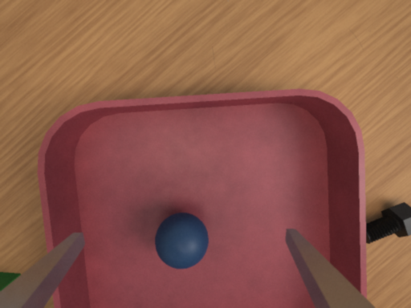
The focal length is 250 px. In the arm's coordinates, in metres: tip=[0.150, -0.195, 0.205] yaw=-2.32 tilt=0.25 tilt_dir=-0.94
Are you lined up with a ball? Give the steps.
Ball: at (182, 240)
Going straight down, the gripper lands at: (189, 184)
Offset right in the image ≈ -0.005 m
Offset up in the image ≈ -0.034 m
Image right, in the arm's axes = (cos(yaw), sin(yaw)) = (cos(-2.32), sin(-2.32)) = (-0.681, -0.732)
Image up, in the arm's axes = (-sin(yaw), cos(yaw)) = (0.732, -0.681)
Move = offset right · image right + offset up · image up = -0.005 · (-0.681, -0.732) + (-0.034) · (0.732, -0.681) = (-0.021, 0.027) m
Goal = tip + move = (0.150, -0.195) + (-0.021, 0.027) = (0.129, -0.168) m
Length of the move = √((-0.021)² + 0.027²) = 0.034 m
Lined up (within 0.02 m)? 0.034 ≥ 0.02, so no
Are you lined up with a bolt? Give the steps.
Bolt: at (390, 223)
Going straight down, the gripper lands at: (189, 184)
Offset right in the image ≈ 0.171 m
Offset up in the image ≈ -0.036 m
Image right, in the arm's axes = (cos(yaw), sin(yaw)) = (cos(-2.32), sin(-2.32)) = (-0.681, -0.732)
Image up, in the arm's axes = (-sin(yaw), cos(yaw)) = (0.732, -0.681)
Move = offset right · image right + offset up · image up = 0.171 · (-0.681, -0.732) + (-0.036) · (0.732, -0.681) = (-0.143, -0.101) m
Goal = tip + move = (0.150, -0.195) + (-0.143, -0.101) = (0.007, -0.296) m
Length of the move = √((-0.143)² + (-0.101)²) = 0.175 m
Lined up (within 0.02 m)? 0.175 ≥ 0.02, so no
